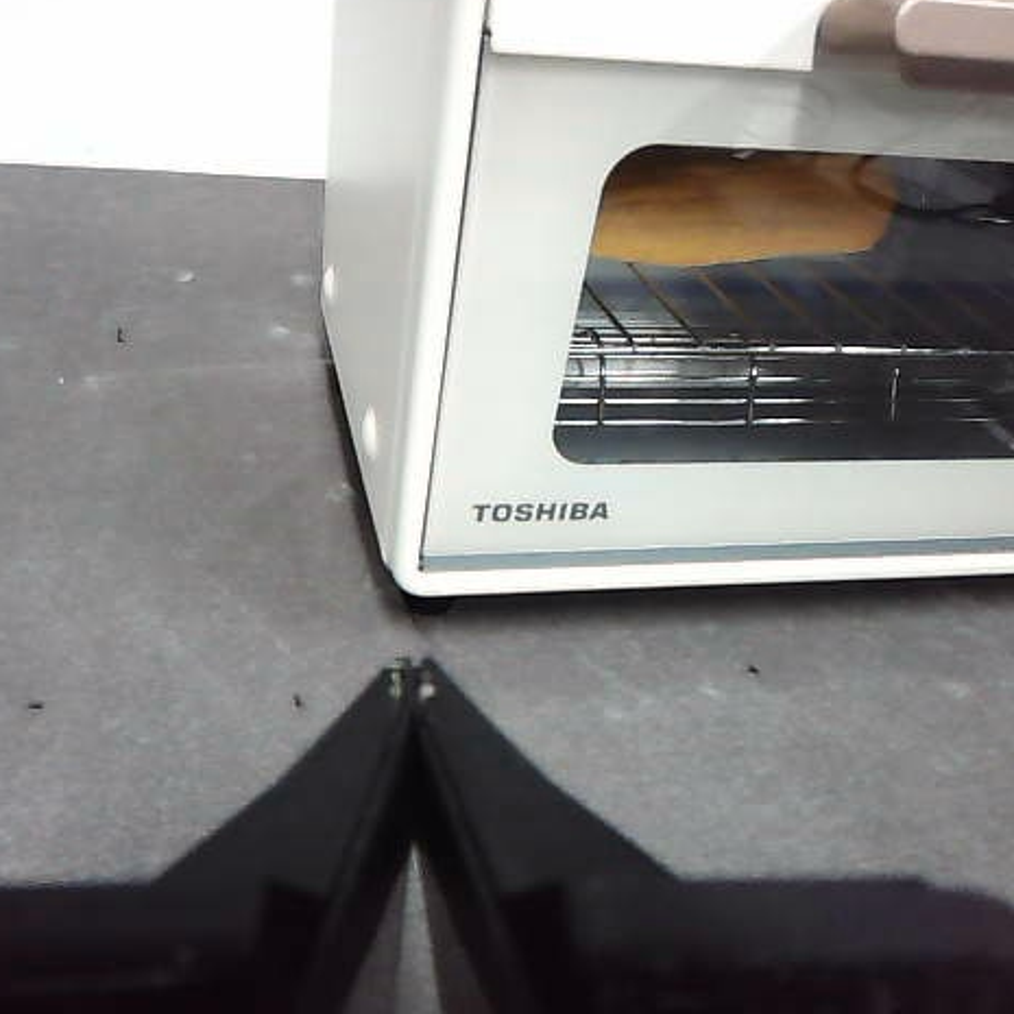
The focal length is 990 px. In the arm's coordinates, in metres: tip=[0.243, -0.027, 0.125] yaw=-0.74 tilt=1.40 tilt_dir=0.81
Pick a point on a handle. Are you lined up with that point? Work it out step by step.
Handle: pixel (945, 42)
Going straight down, the gripper lands: below the image
Gap right in the image ≈ 0.099 m
Gap up in the image ≈ 0.123 m
Image right, in the arm's axes = (cos(yaw), sin(yaw)) = (cos(-0.74), sin(-0.74)) = (0.738, -0.674)
Image up, in the arm's axes = (-sin(yaw), cos(yaw)) = (0.674, 0.738)
Move = gap right · image right + gap up · image up = 0.099 · (0.738, -0.674) + 0.123 · (0.674, 0.738) = (0.156, 0.024) m
Goal = tip + move = (0.243, -0.027) + (0.156, 0.024) = (0.399, -0.003) m
Length of the move = √(0.156² + 0.024²) = 0.158 m
Lined up (within 0.02 m)? 0.158 ≥ 0.02, so no
